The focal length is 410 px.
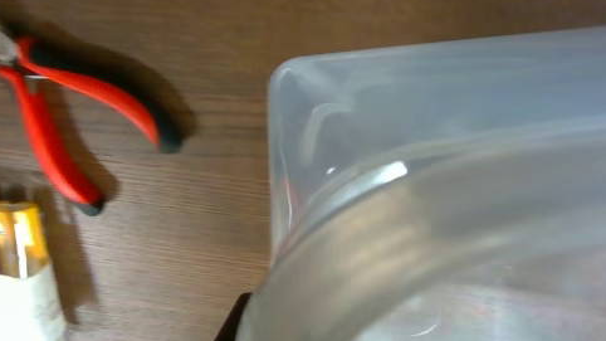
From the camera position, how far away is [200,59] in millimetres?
178

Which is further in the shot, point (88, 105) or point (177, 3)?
point (88, 105)

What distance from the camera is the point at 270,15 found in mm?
169

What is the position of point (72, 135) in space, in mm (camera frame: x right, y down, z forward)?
(-116, -18, 196)

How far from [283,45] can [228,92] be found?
3.3 cm

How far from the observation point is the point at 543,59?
0.168 metres

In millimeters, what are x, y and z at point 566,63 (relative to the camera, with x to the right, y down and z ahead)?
(103, -42, 168)

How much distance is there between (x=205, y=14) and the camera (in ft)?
0.557

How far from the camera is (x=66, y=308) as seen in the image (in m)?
0.246

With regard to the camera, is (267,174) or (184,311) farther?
(184,311)

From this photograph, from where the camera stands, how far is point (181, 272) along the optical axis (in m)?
0.227

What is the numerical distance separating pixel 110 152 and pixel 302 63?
4.19 inches

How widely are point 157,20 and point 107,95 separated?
1.55 inches

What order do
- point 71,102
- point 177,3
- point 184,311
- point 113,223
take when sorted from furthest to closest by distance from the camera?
point 184,311
point 113,223
point 71,102
point 177,3

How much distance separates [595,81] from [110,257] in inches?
9.79

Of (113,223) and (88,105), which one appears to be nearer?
(88,105)

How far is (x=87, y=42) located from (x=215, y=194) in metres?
0.092

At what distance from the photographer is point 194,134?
19.2 cm

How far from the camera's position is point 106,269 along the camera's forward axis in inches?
9.09

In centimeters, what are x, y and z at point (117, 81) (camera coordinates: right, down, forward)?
(-8.7, -4.2, 18.4)

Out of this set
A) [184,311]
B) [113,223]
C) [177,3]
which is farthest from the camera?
[184,311]

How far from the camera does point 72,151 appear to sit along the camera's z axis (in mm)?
200

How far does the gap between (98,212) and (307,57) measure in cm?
13.2
